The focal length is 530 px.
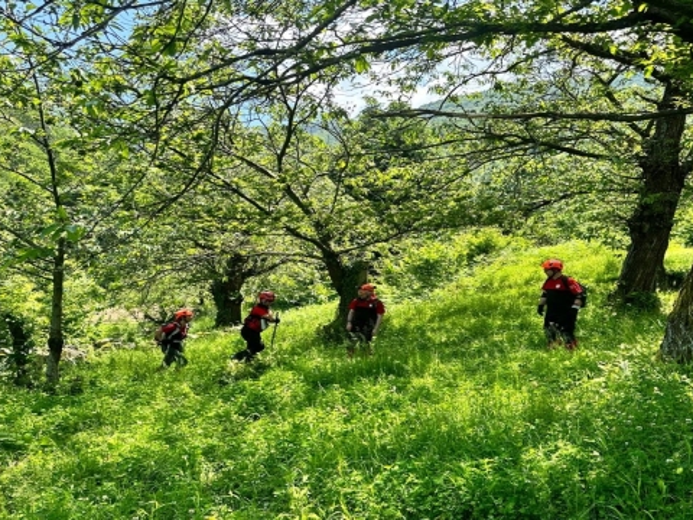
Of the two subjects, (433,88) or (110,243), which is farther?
(433,88)

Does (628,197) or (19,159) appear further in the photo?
(628,197)

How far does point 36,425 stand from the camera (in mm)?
6522

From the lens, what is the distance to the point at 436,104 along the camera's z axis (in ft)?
24.0

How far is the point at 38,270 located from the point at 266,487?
7.50 m

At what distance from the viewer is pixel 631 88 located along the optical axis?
11.4 metres

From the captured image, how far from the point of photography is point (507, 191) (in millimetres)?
7763

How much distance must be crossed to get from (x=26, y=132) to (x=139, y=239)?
181cm

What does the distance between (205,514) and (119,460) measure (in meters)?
1.65

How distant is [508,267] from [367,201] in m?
9.79

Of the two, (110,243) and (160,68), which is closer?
(160,68)

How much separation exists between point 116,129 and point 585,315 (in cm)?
999

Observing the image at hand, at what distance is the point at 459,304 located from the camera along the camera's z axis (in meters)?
14.1

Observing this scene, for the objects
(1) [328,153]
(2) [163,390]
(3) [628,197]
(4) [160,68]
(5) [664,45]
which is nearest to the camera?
(4) [160,68]

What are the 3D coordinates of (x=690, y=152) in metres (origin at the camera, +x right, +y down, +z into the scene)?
(6.15, -1.92, 9.50)

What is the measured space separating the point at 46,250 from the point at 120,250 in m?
4.05

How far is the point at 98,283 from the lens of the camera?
10940 mm

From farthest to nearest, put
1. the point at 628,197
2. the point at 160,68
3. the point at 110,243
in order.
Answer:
1. the point at 628,197
2. the point at 110,243
3. the point at 160,68

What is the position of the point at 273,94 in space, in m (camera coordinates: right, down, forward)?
(-0.66, -1.49, 4.75)

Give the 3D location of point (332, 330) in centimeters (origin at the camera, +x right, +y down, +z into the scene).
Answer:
(-32, 161, 1218)

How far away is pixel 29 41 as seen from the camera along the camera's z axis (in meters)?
3.67

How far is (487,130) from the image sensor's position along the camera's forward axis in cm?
705

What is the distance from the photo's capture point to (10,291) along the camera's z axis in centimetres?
1065
